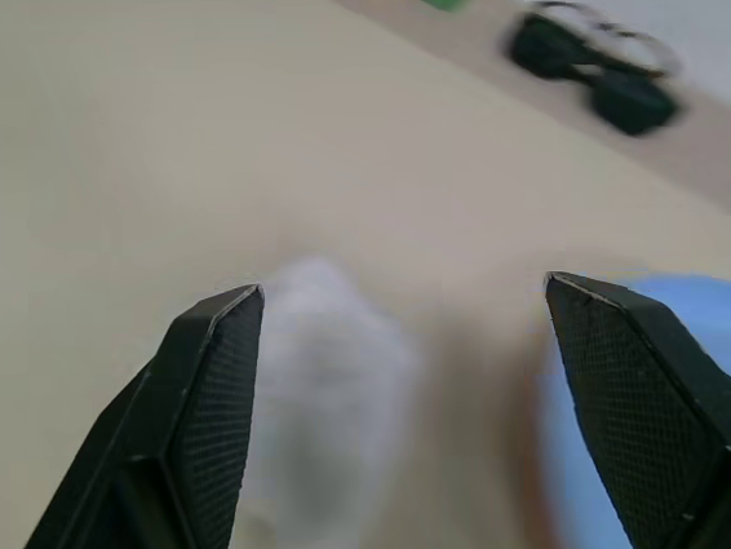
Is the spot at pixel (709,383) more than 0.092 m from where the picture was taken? No.
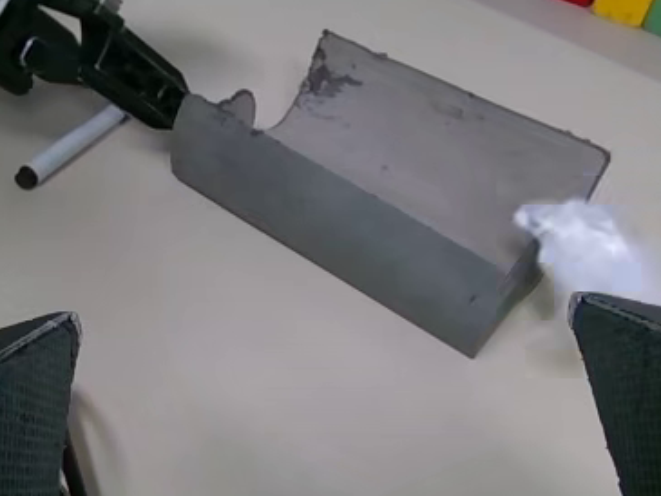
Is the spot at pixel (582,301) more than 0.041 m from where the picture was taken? Yes.
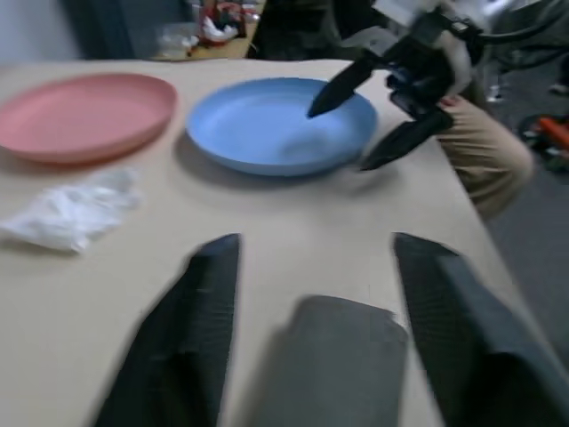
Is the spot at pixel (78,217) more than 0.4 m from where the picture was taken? No.
